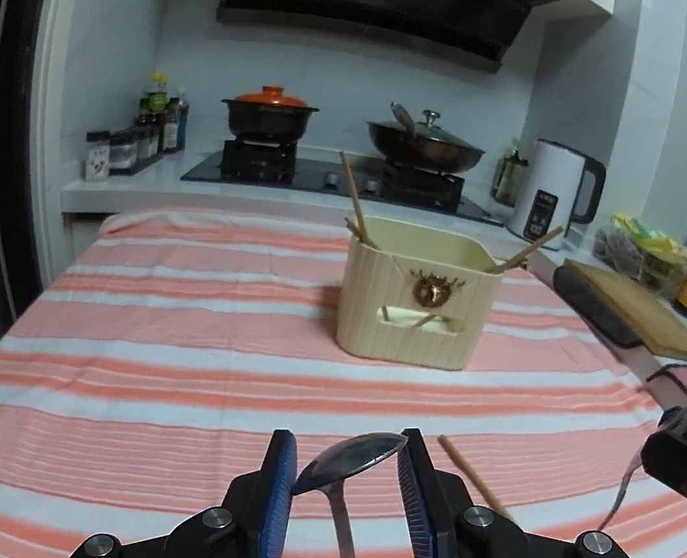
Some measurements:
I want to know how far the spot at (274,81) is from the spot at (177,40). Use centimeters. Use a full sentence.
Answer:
The Euclidean distance from the spot at (274,81) to the spot at (177,40) measures 35.8 cm.
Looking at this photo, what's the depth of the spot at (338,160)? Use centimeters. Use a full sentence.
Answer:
Measured from the camera, the spot at (338,160) is 126.3 cm away.
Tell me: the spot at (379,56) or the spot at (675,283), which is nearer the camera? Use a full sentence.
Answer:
Of the spot at (379,56) and the spot at (675,283), nearest the camera position is the spot at (675,283).
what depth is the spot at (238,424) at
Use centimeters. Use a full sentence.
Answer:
The estimated depth of the spot at (238,424) from the camera is 30.8 cm.
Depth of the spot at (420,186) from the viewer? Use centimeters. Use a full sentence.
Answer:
The spot at (420,186) lies at roughly 102.0 cm from the camera.
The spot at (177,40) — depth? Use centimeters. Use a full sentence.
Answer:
Measured from the camera, the spot at (177,40) is 104.5 cm away.
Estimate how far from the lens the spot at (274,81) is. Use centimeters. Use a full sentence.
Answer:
Measured from the camera, the spot at (274,81) is 115.7 cm away.
